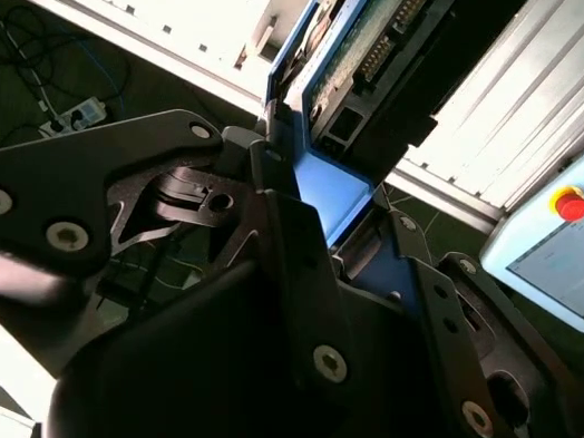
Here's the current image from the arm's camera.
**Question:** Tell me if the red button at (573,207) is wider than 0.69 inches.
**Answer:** Yep

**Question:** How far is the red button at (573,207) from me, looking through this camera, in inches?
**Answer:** Around 18.2 inches

